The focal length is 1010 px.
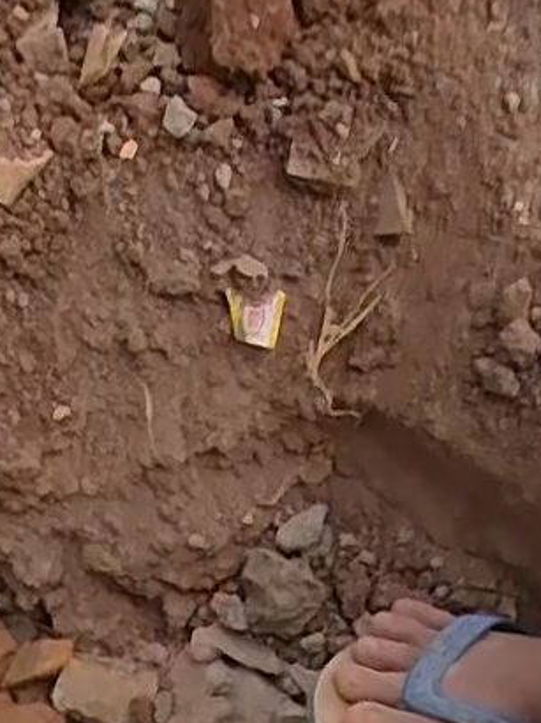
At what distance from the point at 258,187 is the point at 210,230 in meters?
0.037

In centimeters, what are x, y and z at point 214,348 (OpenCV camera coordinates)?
(-3.5, -0.8, 62.0)

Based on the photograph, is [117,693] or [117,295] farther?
[117,693]

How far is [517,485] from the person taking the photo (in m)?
0.608

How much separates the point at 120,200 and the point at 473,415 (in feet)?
0.803

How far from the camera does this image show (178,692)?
0.685 m

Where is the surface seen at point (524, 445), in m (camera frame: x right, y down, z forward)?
(0.150, 0.050, 0.607)

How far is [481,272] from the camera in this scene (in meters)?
0.608

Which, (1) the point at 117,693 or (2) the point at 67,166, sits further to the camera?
(1) the point at 117,693

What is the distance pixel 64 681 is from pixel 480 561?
0.959 feet

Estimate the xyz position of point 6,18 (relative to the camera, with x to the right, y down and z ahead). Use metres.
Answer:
(-0.160, -0.207, 0.624)

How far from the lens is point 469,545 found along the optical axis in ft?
2.182

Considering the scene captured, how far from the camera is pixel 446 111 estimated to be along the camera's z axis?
1.975 ft

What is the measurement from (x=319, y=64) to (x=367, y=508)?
0.928 feet

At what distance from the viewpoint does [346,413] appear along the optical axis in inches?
25.02

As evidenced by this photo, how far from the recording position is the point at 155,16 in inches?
24.64

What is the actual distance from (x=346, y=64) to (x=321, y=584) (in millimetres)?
317

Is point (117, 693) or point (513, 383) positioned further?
point (117, 693)

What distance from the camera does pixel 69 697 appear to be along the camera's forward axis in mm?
674

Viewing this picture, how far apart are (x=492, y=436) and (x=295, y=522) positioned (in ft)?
0.467

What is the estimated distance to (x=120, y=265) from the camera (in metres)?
0.606
